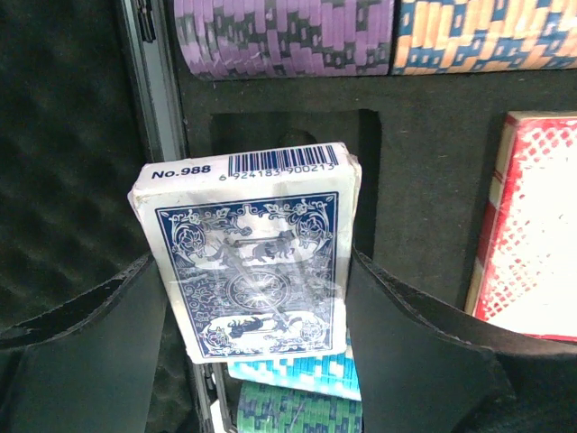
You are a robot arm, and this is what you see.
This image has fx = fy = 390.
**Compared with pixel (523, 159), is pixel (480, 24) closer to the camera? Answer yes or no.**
Yes.

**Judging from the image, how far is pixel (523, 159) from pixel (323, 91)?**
Approx. 0.070 meters.

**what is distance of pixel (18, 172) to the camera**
Approx. 0.154 meters.

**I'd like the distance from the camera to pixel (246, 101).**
Approx. 0.148 meters.

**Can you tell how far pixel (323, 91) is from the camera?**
Approx. 0.141 meters.

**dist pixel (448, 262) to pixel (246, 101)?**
Approx. 0.104 meters.

